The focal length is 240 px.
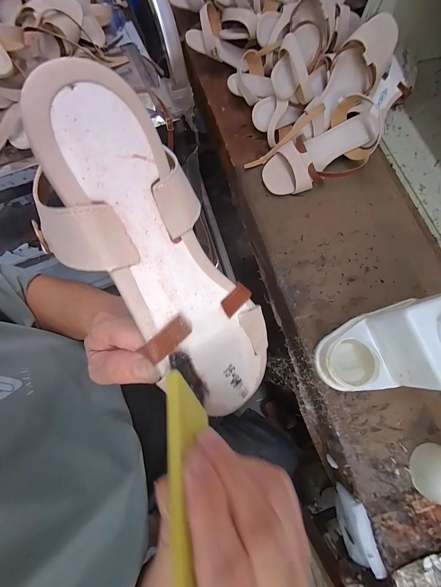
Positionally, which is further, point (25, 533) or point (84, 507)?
point (84, 507)

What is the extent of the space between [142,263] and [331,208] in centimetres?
43.5

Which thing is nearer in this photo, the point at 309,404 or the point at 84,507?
the point at 84,507

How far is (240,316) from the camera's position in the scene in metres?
0.165

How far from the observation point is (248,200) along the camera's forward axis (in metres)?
0.453

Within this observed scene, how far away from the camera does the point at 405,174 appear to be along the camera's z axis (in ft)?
1.542

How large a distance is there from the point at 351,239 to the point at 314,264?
0.285 feet

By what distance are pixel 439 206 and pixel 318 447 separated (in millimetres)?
496

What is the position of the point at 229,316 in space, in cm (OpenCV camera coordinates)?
(0.6, 1.5, 15.7)

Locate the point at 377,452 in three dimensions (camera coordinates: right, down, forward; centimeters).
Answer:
(22.5, 22.8, 35.2)

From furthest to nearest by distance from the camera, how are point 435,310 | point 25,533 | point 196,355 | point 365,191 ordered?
point 365,191 > point 435,310 > point 25,533 > point 196,355

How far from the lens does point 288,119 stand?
486 millimetres

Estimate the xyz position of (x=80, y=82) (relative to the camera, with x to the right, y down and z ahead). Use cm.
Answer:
(-5.6, -8.4, 9.7)

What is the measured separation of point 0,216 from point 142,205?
87.0 cm

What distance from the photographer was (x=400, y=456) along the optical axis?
0.350m

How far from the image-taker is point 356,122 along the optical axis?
0.450m

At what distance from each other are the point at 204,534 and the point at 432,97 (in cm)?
80.8

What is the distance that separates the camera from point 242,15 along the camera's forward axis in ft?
1.564

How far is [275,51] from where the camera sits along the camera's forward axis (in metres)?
0.473

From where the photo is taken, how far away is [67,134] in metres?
0.100

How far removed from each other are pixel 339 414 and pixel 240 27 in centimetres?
74.7

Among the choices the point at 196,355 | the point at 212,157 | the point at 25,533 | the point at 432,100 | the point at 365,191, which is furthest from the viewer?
the point at 212,157
